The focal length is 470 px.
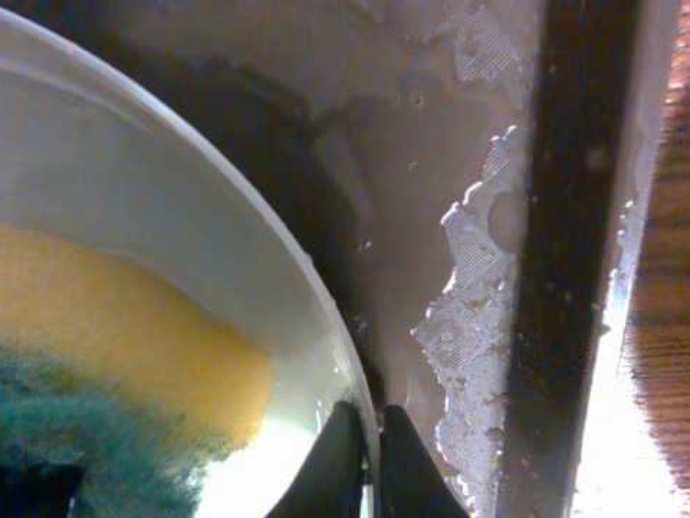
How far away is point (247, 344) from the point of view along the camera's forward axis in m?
0.10

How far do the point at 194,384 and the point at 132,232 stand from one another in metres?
0.03

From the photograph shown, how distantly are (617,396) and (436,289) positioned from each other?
0.04 metres

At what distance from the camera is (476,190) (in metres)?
0.09

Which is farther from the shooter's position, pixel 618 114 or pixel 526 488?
pixel 526 488

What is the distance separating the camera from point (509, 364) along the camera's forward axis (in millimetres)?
93

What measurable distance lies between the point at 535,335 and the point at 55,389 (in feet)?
0.31

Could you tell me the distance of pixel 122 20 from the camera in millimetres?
90

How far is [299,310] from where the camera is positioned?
0.315 ft

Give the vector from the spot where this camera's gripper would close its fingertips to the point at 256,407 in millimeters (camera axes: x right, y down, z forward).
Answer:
(-23, -3, 4)

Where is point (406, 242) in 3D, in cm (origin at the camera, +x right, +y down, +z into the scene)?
(1.2, -0.3, 9.0)

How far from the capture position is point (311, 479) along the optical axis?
0.06m

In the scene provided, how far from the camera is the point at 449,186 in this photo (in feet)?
0.28

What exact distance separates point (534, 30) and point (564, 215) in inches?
1.28

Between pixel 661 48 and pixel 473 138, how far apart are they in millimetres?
35

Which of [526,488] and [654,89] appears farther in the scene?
[526,488]

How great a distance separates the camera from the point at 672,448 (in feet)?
0.32

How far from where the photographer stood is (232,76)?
0.09 meters

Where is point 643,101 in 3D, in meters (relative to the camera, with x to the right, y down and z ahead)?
(0.052, -0.027, 0.078)

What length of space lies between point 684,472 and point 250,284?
102mm

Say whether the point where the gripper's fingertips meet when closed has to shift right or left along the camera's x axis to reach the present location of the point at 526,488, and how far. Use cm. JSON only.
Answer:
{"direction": "right", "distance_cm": 3.6}

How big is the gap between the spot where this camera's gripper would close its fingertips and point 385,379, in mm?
11

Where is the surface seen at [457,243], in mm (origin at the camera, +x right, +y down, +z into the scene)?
(22, -3, 88)
